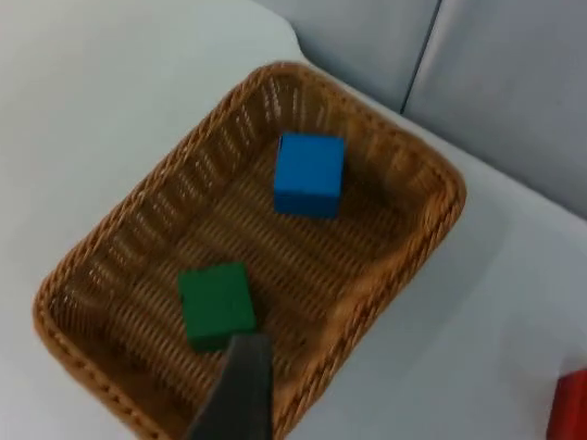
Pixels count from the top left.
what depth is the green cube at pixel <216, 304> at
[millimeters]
459 mm.

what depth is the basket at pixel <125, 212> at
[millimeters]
489 mm.

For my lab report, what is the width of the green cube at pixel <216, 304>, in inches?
1.9 in.

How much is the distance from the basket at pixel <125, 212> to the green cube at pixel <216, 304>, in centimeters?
9.8 cm.

